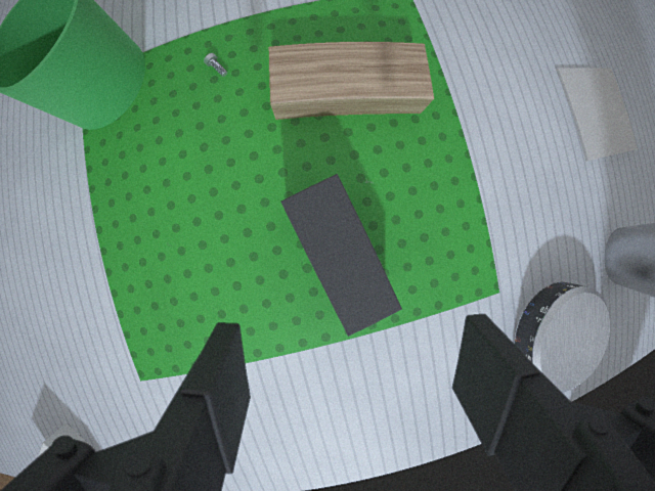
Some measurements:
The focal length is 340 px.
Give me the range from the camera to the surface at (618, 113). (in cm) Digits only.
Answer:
22.6
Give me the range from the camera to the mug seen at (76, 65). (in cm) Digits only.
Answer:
14.1
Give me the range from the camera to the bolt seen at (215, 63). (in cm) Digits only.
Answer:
20.9
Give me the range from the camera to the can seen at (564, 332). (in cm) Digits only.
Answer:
19.9
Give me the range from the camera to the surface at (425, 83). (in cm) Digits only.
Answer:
19.0
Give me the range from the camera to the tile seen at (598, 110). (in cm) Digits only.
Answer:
22.5
